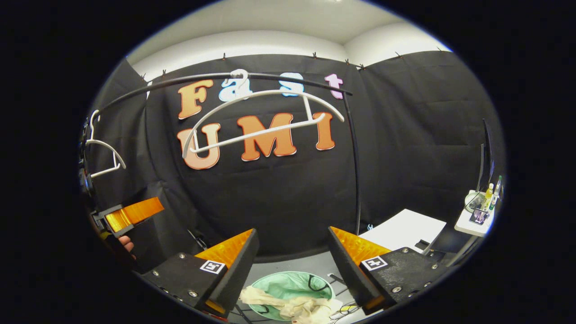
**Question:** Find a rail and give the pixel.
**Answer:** (210,76)

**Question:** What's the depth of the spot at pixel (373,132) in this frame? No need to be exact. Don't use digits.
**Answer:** One hundred twenty-three centimetres.

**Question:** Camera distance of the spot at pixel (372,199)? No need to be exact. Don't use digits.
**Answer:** One hundred twenty-four centimetres.

